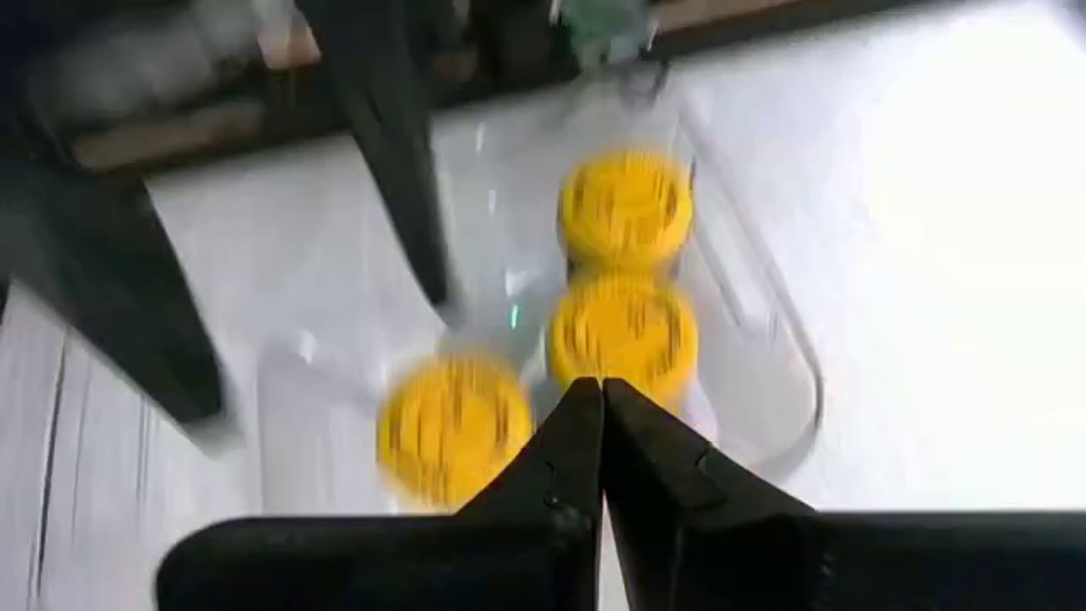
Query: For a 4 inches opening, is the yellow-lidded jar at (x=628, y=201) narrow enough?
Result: yes
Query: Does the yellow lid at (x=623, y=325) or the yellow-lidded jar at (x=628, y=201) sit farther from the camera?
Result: the yellow-lidded jar
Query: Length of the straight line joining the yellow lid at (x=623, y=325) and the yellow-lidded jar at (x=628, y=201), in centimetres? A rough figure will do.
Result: about 5 centimetres
